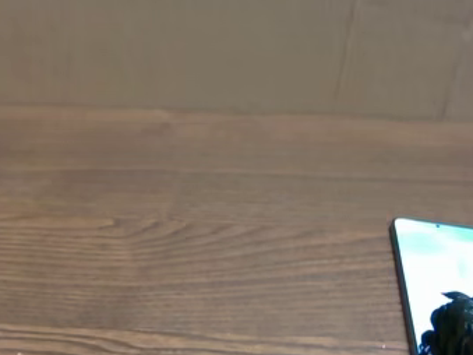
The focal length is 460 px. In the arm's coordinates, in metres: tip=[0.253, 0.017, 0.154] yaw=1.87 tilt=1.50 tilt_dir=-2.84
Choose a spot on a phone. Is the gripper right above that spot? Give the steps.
Phone: pixel (444, 253)
Where the gripper would land: below the picture
Gap right in the picture ~ 0.209 m
Gap up in the picture ~ 0.213 m
Picture right, in the arm's axes = (cos(yaw), sin(yaw)) = (cos(1.87), sin(1.87)) = (-0.295, 0.956)
Picture up, in the arm's axes = (-sin(yaw), cos(yaw)) = (-0.956, -0.295)
Move = gap right * picture right + gap up * picture up = 0.209 * (-0.295, 0.956) + 0.213 * (-0.956, -0.295) = (-0.265, 0.137) m
Goal = tip + move = (0.253, 0.017) + (-0.265, 0.137) = (-0.012, 0.154) m
Length of the move = sqrt((-0.265)**2 + 0.137**2) = 0.298 m
Lined up (within 0.02 m)? 0.298 >= 0.02, so no
